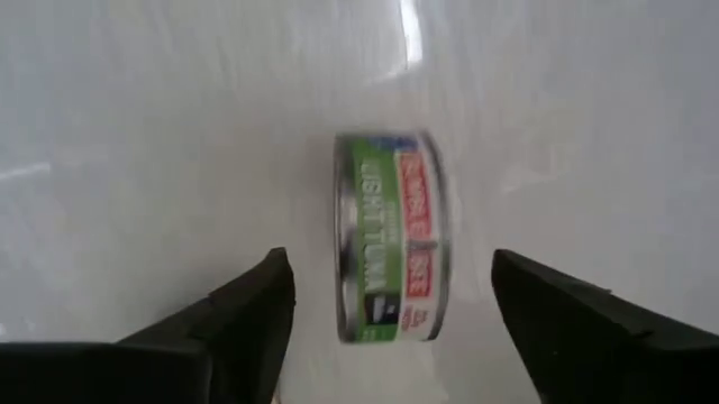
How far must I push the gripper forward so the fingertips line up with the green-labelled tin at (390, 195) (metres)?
0.011 metres

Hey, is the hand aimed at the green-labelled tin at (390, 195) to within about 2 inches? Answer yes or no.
yes

